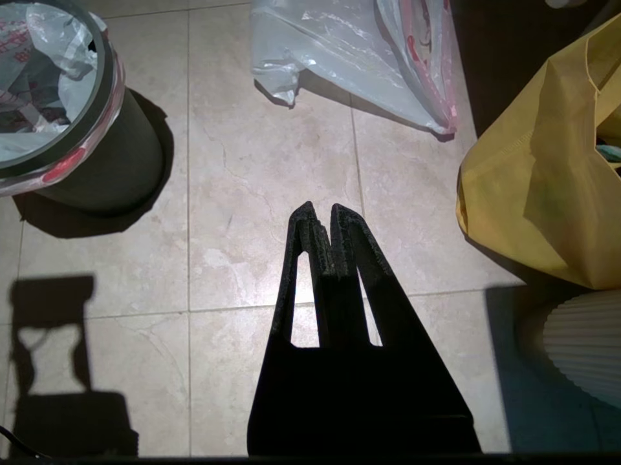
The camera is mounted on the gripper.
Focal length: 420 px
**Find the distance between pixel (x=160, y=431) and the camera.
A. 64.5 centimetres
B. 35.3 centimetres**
A

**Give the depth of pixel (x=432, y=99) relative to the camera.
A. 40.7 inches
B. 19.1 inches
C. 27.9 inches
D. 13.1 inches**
C

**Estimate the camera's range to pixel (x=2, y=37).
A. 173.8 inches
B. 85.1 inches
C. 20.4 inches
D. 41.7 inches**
C

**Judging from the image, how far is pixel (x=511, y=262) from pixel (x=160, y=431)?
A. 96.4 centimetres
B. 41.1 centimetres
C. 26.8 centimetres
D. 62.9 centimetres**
D

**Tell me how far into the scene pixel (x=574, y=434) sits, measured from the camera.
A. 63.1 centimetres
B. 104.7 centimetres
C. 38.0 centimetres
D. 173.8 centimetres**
A

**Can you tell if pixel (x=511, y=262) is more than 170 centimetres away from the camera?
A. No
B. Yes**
A

